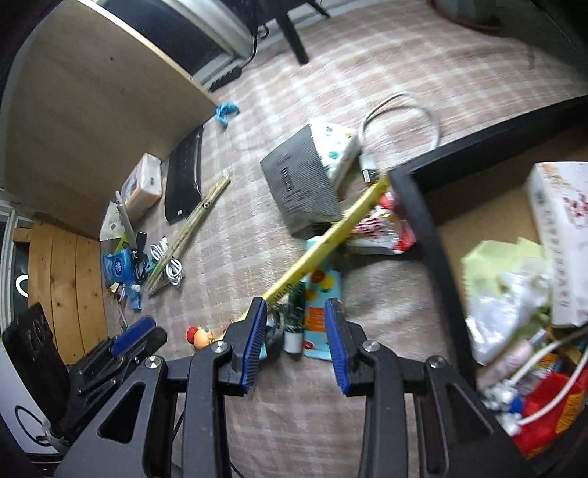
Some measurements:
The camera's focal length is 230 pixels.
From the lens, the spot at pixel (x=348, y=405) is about 149 mm away.
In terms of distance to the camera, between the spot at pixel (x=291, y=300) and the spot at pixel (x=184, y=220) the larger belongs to the spot at pixel (x=184, y=220).
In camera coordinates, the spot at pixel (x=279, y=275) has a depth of 196 mm.
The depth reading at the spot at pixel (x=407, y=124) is 163 mm.
